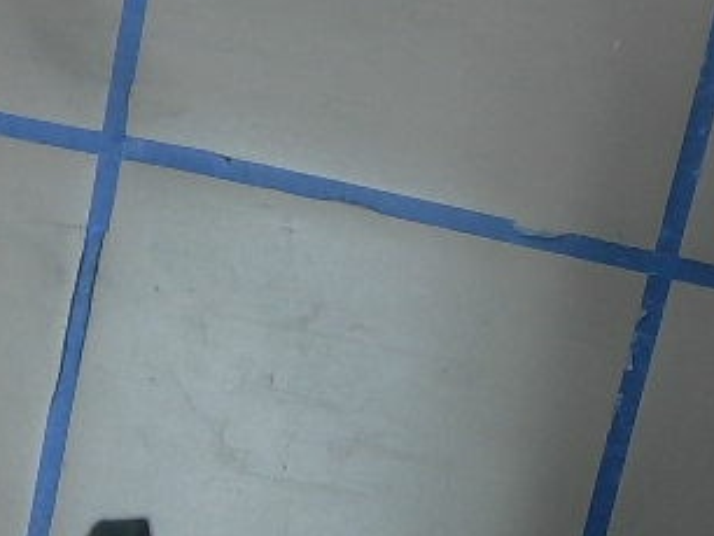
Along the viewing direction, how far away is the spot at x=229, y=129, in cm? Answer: 46.5 cm.
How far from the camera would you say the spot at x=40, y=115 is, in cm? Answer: 47.5 cm.
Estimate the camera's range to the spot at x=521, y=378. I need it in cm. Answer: 46.1 cm.
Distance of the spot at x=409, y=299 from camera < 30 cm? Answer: No.
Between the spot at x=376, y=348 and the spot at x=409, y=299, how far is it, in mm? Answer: 26 mm.
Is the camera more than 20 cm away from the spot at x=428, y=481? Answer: Yes.
